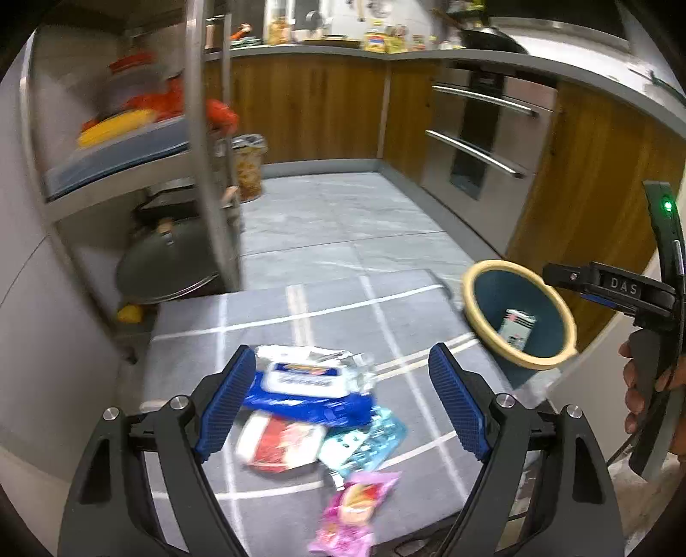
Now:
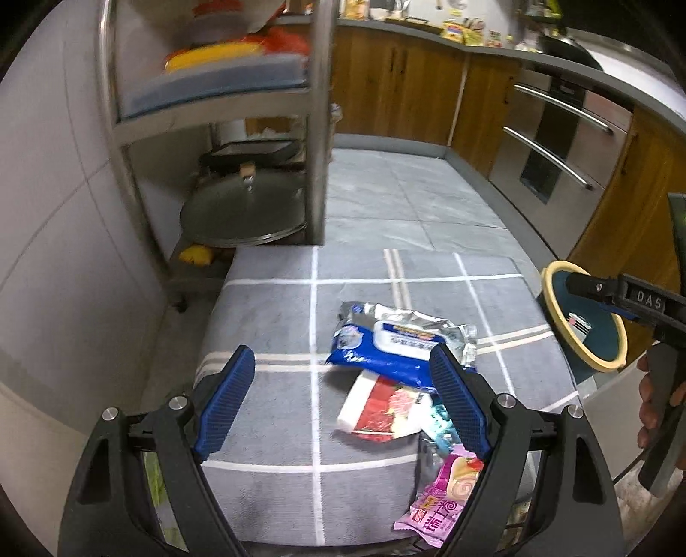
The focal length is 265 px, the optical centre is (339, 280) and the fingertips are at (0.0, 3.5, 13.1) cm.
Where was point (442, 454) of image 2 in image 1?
[344, 481]
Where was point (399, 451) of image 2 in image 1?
[302, 479]
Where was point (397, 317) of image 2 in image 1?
[292, 355]
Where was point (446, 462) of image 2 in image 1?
[343, 490]
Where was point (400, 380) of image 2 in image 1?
[291, 416]
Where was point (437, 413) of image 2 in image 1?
[338, 442]
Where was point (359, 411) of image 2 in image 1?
[254, 445]
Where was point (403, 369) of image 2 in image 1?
[292, 405]
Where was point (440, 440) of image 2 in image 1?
[341, 468]
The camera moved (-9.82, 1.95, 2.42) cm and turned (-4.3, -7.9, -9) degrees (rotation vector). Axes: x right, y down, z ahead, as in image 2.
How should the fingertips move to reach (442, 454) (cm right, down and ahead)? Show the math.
In image 1: (344, 481)
Lens distortion: too large to triangulate
Depth by eye ≈ 20.9 cm
Right of the camera ≈ 10.3 cm
Down from the camera ≈ 17.5 cm
Offset = (right, down, depth) − fingertips = (10.3, 17.5, 20.9) − (0.0, 3.5, 13.1) = (10.3, 14.0, 7.8) cm
Between the fingers? no
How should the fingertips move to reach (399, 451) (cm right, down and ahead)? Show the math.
In image 1: (302, 479)
Lens distortion: too large to triangulate
Depth by eye ≈ 22.2 cm
Right of the camera ≈ 6.1 cm
Down from the camera ≈ 17.3 cm
Offset = (right, down, depth) − fingertips = (6.1, 17.3, 22.2) − (0.0, 3.5, 13.1) = (6.1, 13.8, 9.1) cm
Between the fingers? no
